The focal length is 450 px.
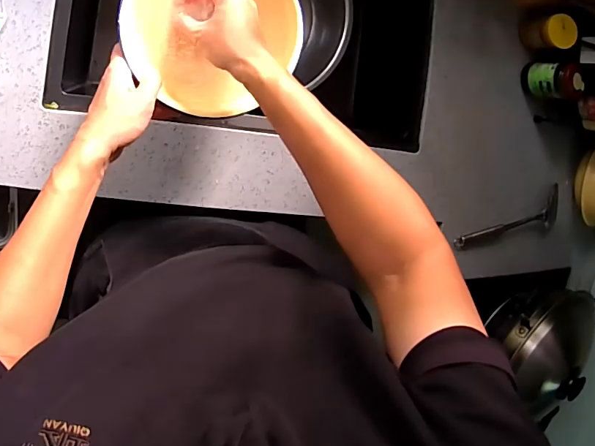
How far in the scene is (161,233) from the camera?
1.822ft

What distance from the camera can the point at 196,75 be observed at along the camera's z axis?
50.0 centimetres

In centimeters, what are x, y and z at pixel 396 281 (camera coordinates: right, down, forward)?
(8.6, 5.1, 38.4)

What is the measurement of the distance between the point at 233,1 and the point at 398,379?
384 millimetres

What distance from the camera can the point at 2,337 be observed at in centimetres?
34.3

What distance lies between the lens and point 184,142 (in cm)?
61.9

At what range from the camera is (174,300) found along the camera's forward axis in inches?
14.34

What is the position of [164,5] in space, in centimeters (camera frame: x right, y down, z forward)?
(-14.8, -25.1, 46.1)

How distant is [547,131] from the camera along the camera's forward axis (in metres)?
0.870

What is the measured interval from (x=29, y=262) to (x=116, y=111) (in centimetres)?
17.6

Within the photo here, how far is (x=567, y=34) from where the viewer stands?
0.688 meters

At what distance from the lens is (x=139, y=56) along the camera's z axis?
0.445 meters

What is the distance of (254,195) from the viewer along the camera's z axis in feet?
2.227

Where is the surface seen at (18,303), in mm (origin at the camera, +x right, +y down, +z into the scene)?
(-251, 85, 357)

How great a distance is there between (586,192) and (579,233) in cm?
17.0
